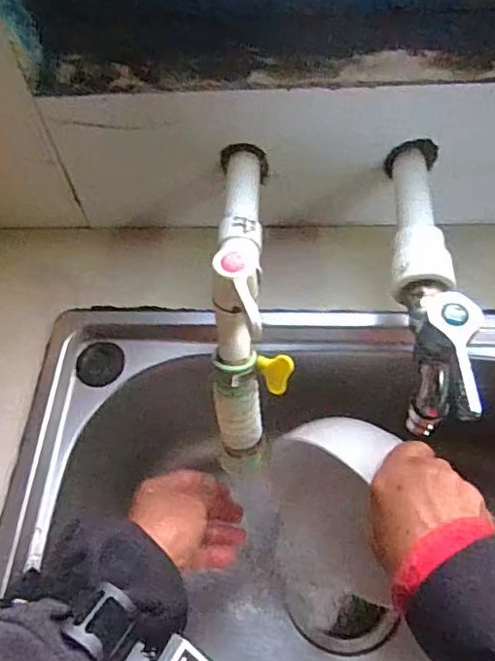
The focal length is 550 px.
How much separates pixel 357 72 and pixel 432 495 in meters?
0.280

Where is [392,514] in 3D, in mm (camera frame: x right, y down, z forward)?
(88, 112, 336)

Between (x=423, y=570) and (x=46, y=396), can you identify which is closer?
(x=423, y=570)

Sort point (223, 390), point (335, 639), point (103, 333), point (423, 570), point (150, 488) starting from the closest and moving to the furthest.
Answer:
point (423, 570) < point (223, 390) < point (150, 488) < point (103, 333) < point (335, 639)

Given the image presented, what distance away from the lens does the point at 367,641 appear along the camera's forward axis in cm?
49.2

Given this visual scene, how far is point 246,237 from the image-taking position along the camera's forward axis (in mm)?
369

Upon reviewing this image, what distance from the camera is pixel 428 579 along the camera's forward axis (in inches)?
11.46

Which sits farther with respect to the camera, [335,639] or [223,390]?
[335,639]

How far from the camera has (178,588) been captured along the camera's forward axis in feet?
1.089

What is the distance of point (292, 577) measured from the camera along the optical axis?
1.596ft

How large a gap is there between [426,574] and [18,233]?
0.427 m

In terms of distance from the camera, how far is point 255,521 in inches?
19.75

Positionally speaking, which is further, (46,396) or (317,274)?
(317,274)

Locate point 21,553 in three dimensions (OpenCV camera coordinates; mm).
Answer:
(-149, 147, 362)

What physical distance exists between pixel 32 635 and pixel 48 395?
18.5 cm

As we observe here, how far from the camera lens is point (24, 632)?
0.266 m

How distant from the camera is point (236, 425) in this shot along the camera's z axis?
1.188 ft

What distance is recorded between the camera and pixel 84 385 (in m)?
0.429

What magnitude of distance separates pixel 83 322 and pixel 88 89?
178mm

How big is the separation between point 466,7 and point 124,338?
33.4 cm

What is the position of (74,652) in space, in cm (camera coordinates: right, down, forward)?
(-8.7, 16.2, 27.6)

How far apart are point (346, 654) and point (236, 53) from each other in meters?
0.499

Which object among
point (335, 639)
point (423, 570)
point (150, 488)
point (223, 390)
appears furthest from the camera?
point (335, 639)
